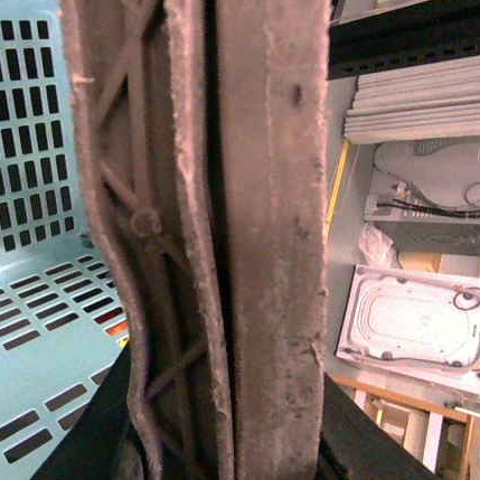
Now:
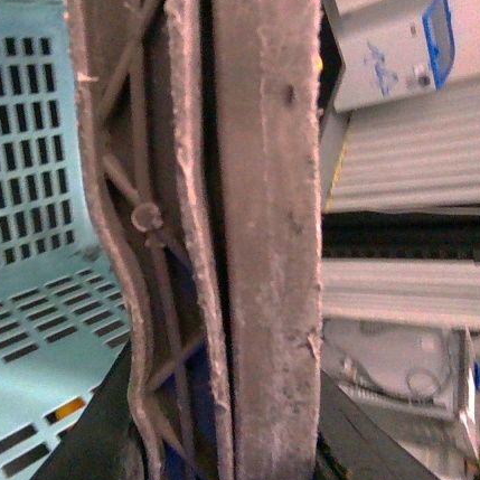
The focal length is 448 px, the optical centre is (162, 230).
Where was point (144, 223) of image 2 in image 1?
moved
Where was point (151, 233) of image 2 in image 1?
moved
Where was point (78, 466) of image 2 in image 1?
on the gripper
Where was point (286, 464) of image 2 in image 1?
on the gripper
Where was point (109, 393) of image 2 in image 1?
on the gripper
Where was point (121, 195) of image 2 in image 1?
moved
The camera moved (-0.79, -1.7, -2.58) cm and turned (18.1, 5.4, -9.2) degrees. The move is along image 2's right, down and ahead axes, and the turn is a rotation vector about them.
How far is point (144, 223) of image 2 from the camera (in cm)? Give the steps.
In image 1: it moved, so can't triangulate
Depth by eye: about 7.5 cm
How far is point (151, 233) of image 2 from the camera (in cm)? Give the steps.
In image 1: it moved, so can't triangulate
Depth by eye: about 7.6 cm
